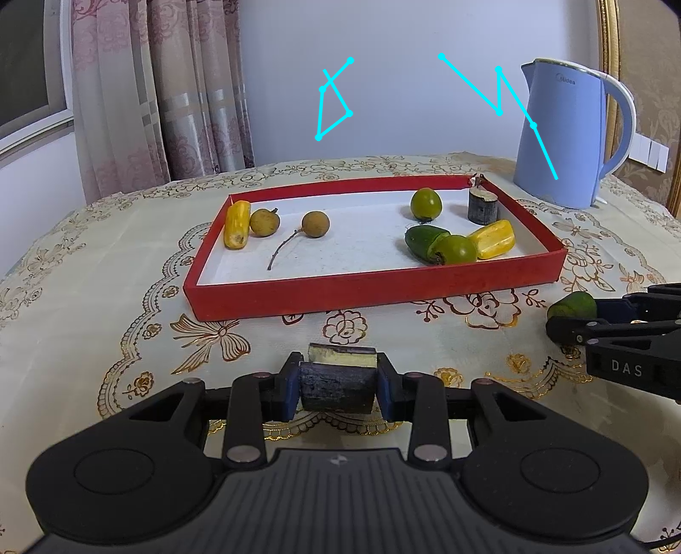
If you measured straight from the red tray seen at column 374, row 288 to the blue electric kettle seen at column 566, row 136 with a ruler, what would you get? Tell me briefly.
I get 40.4 cm.

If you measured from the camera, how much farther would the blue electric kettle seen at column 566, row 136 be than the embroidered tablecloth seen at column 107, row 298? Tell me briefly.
Depth difference is 8.7 cm.

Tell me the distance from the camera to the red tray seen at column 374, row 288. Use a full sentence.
The red tray seen at column 374, row 288 sits about 22.1 cm away.

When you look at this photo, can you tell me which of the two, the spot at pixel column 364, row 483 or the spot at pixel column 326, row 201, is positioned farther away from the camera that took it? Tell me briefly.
The spot at pixel column 326, row 201 is farther.

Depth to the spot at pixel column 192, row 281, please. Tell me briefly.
It's roughly 22.3 cm from the lens.

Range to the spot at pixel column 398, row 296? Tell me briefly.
Its depth is about 22.9 cm.

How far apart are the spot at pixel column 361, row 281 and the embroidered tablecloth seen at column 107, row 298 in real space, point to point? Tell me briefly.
Around 25.1 cm, point to point.

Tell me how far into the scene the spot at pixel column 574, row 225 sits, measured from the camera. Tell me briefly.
I'd estimate 34.1 cm.

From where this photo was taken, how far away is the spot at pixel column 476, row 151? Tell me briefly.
I'd estimate 100.8 cm.

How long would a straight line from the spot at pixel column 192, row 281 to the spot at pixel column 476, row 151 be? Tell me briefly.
That's roughly 110.4 cm.

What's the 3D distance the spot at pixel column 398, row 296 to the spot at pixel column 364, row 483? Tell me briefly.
About 18.3 cm apart.

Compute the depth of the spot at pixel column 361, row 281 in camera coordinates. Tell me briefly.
Maybe 21.6 cm.

